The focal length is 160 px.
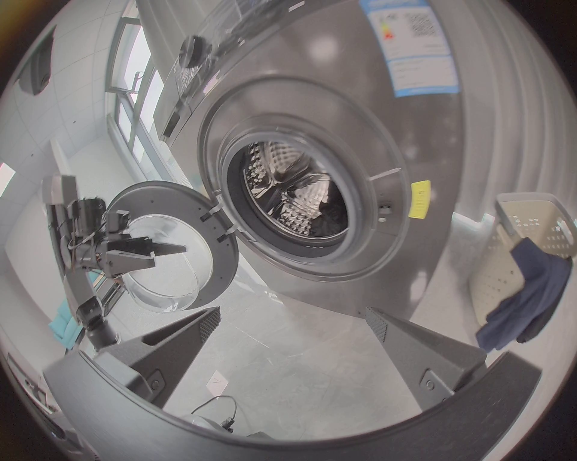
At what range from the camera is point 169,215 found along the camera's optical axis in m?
0.348

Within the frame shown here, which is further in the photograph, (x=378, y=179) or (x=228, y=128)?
(x=228, y=128)

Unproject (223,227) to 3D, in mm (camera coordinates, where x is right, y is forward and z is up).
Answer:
(-183, 418, 7)

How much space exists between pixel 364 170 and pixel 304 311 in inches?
23.45

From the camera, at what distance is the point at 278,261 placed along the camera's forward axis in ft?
1.602

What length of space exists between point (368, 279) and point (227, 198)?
1.275 feet

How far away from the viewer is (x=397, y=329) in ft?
0.199

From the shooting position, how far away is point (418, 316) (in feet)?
1.305

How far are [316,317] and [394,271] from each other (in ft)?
1.373

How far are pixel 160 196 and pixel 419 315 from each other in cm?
86.8

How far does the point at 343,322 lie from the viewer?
1.666ft

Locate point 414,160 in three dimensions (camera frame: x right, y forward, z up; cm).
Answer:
(14.0, 13.5, 7.8)

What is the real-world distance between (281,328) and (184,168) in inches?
26.52

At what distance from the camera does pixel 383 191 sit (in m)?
0.188

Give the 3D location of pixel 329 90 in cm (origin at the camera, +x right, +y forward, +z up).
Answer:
(4.4, 13.0, 15.2)

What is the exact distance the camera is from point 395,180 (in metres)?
0.166

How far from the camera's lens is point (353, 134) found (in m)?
0.157

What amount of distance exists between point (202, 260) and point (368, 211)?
1.459 ft

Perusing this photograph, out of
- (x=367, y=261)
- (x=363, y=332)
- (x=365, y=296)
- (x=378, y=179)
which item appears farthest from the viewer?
(x=363, y=332)

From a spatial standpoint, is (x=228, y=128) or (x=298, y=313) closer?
(x=228, y=128)

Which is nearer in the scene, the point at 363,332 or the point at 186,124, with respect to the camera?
the point at 186,124

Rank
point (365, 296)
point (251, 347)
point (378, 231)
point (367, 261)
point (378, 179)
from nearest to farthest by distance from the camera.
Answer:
point (378, 179) → point (378, 231) → point (367, 261) → point (365, 296) → point (251, 347)

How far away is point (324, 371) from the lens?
39.6 cm
